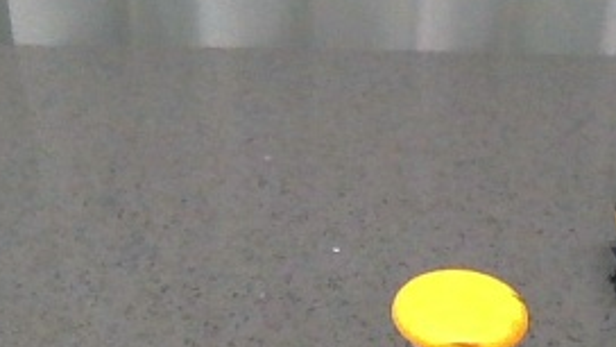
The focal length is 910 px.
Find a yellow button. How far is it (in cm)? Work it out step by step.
Location: (458, 314)
Endpoints: (392, 317), (528, 317)
Size in pixels = 528 - 392 = 136 px
True size ≈ 3.9 cm
Distance from the camera = focal length * true size / size in pixels = 910 * 3.9 / 136 = 26.1 cm
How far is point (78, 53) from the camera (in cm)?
67.0
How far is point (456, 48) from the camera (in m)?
0.677
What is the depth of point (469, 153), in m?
0.522
